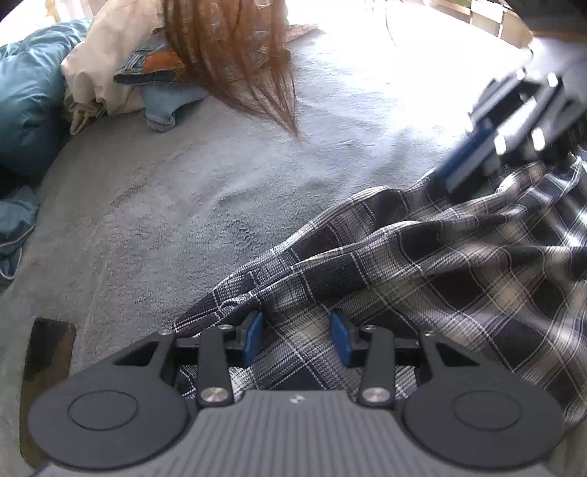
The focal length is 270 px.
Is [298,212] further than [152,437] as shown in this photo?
Yes

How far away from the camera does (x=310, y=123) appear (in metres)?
0.283

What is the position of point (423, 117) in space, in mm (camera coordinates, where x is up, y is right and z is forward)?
(155, 151, 273)

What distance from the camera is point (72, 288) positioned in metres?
0.203

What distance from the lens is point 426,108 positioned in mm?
284

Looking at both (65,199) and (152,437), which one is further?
(65,199)

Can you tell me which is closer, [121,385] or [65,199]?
[121,385]

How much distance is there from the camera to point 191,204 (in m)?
0.237

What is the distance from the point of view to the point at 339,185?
228 mm

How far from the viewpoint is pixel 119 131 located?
34.4 centimetres

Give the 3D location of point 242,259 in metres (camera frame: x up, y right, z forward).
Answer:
(-0.009, -0.040, 0.200)

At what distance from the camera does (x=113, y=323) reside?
0.181m

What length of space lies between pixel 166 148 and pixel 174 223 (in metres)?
0.132

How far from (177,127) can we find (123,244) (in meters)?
0.187

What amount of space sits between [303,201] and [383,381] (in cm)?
17.5

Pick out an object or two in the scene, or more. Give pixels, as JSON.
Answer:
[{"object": "rumpled navy-and-white plaid cotton shirt", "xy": [422, 264]}]

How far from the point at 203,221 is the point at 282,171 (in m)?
0.085

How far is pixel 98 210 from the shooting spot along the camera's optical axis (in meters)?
0.253
